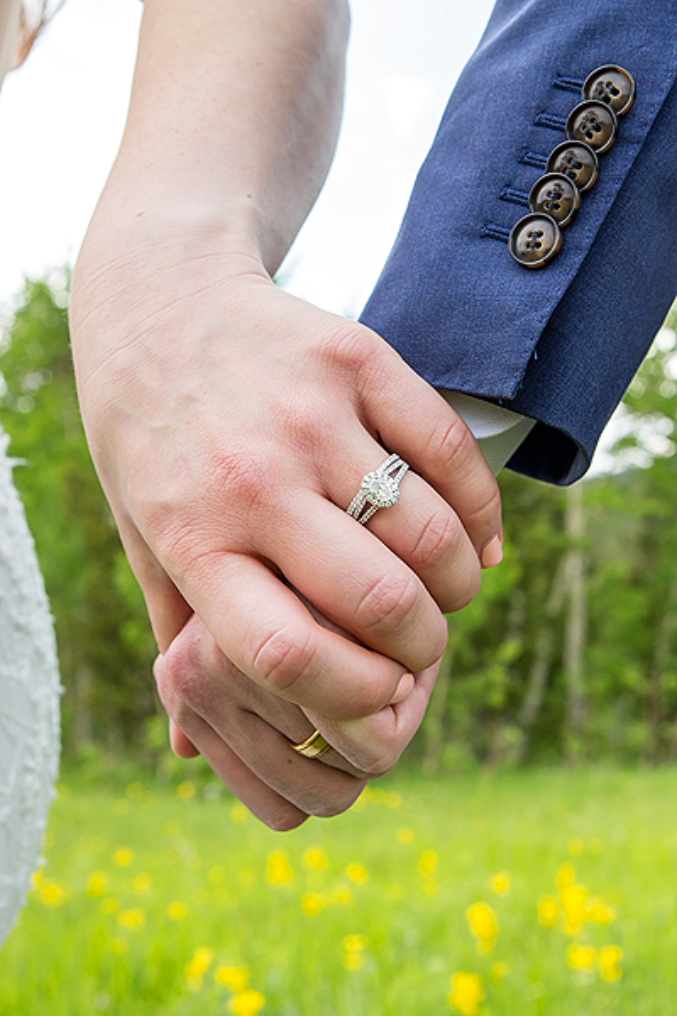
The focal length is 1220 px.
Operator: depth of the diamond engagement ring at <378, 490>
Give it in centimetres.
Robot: 29.4 cm.
